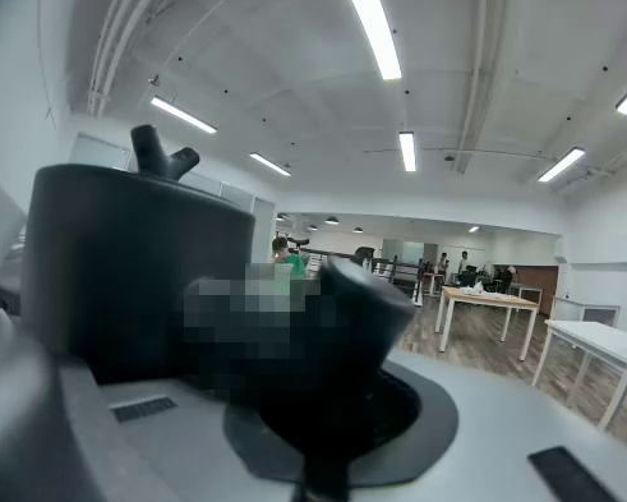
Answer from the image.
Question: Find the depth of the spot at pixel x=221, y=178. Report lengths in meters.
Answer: 5.21 m

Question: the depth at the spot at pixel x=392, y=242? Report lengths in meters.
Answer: 6.67 m

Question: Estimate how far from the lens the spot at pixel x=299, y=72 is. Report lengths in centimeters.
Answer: 263 cm

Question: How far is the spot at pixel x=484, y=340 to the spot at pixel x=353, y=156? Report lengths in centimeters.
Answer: 539 cm

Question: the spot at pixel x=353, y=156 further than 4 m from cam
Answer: yes

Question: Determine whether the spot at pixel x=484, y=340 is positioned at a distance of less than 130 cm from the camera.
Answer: no

